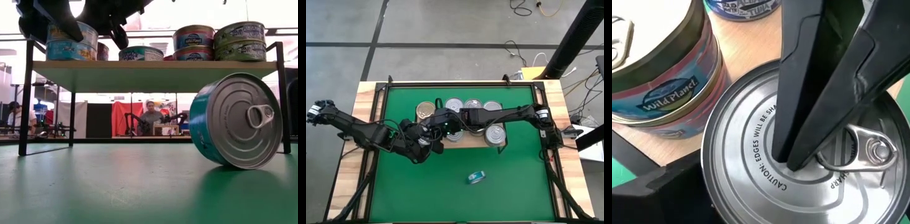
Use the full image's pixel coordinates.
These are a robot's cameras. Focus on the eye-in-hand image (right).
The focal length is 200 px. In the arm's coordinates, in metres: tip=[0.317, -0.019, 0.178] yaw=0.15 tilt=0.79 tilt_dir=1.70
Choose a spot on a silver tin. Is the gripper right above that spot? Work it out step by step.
Silver tin: pixel (810, 166)
Where the gripper would land: (803, 148)
Offset right in the picture: about -0.001 m
Offset up in the picture: about -0.015 m
Picture right, in the arm's axes = (cos(yaw), sin(yaw)) = (cos(0.15), sin(0.15)) = (0.989, 0.149)
Picture up, in the arm's axes = (-sin(yaw), cos(yaw)) = (-0.149, 0.989)
Move = offset right * picture right + offset up * picture up = -0.001 * (0.989, 0.149) + (-0.015) * (-0.149, 0.989) = (0.001, -0.015) m
Goal = tip + move = (0.317, -0.019) + (0.001, -0.015) = (0.318, -0.034) m
Length of the move = sqrt(0.001^2 + (-0.015)^2) = 0.015 m
Lined up (within 0.02 m)? 0.015 < 0.02, so yes
